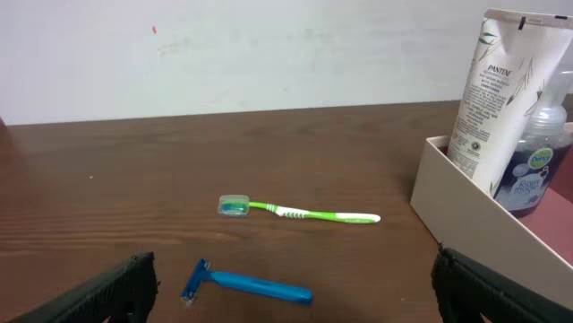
Compute the displacement from the fingertips to the tube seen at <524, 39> in the end-effector frame. No need to be exact. Answer: 17 centimeters to the right, 6 centimeters up and 16 centimeters forward
Looking at the gripper, is the bottle seen at <543, 144> off to its left or its right? Answer: right
What's the camera's distance to the toothbrush? No need to be exact. Answer: 35 centimeters
